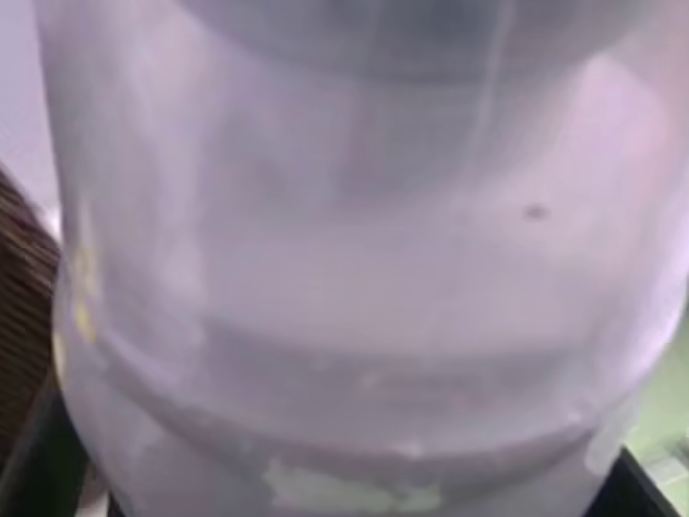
From this vantage point, how far off is the point at (291, 339)? A rough figure will do.
around 9 cm
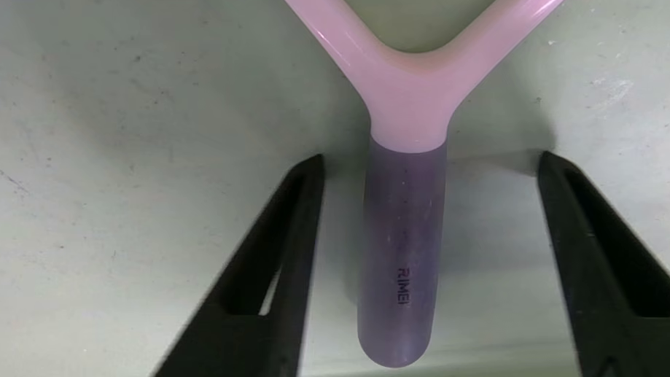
From this vantage point, how far off is the point at (594, 294)? A rough figure will do.
around 9 cm
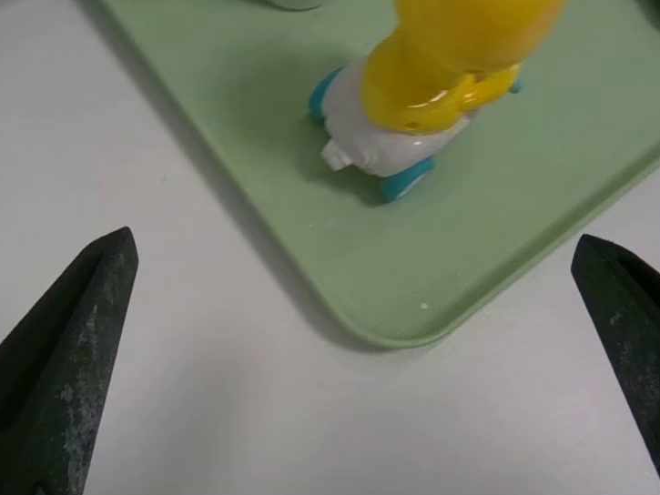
From this vantage point, how far off is the point at (369, 221)? A rough figure will do.
around 25 cm
